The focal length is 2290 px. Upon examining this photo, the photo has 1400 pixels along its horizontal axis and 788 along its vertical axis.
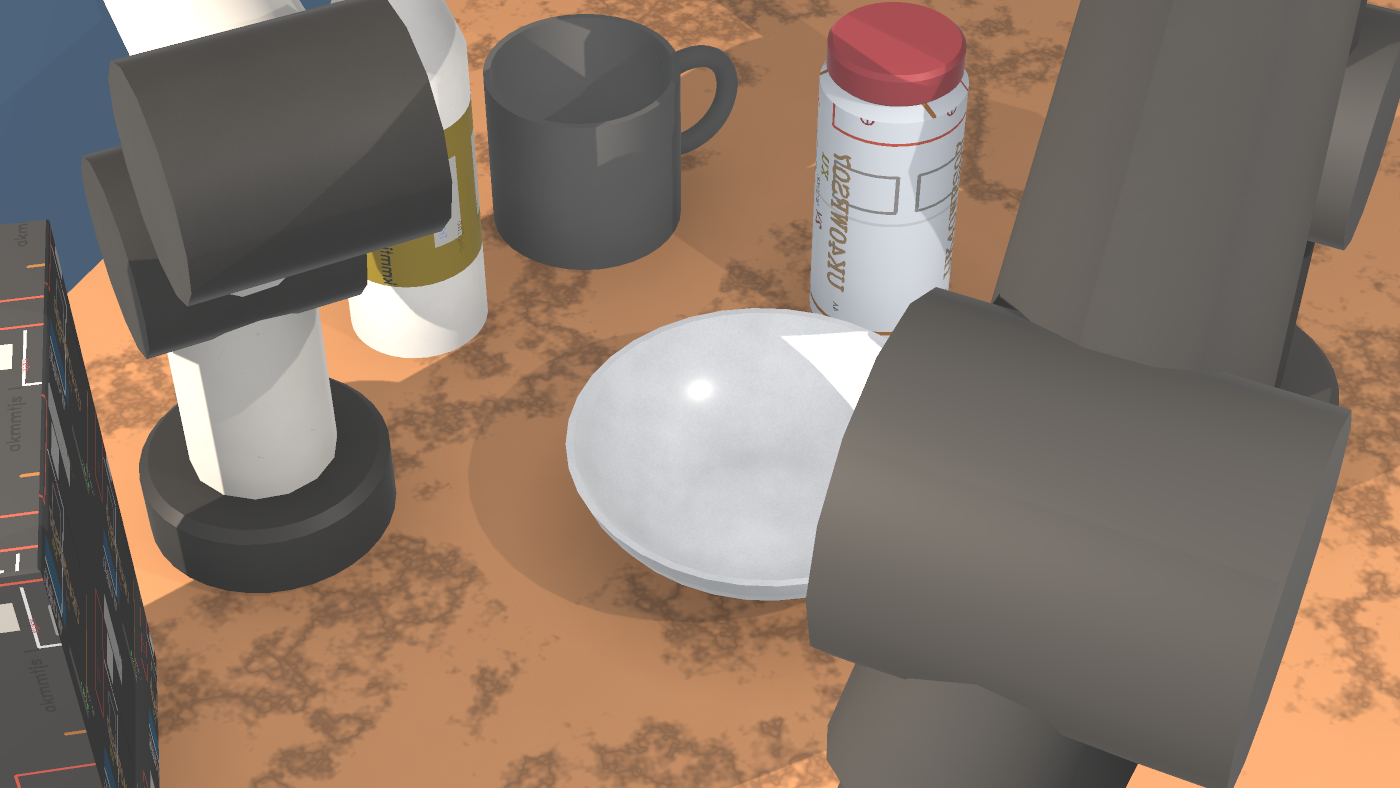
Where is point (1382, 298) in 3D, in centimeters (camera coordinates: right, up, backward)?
(30.3, 4.2, -101.8)

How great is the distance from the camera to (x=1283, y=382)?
3.037 feet

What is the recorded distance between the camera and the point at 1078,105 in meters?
0.537

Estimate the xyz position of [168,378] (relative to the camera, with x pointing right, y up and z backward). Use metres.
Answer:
(-0.227, 0.007, -0.978)

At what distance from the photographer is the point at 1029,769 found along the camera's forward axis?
0.491 meters

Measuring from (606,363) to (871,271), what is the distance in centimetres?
12.1

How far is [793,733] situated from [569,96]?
14.21 inches

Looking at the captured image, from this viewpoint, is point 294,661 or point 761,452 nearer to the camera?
point 294,661

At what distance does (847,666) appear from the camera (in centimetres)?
86.2

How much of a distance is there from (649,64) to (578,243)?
91 millimetres

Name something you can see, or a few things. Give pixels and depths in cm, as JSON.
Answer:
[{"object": "mug", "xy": [592, 167], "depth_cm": 99.2}, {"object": "jar", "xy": [887, 162], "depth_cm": 91.7}]

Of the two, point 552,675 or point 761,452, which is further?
point 761,452

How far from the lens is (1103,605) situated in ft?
1.514

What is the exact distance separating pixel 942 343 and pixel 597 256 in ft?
1.802

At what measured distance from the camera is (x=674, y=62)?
1013mm

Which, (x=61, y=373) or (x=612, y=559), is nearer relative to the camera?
(x=61, y=373)

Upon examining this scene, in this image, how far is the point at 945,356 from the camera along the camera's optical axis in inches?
19.10

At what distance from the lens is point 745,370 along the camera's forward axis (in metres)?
0.951
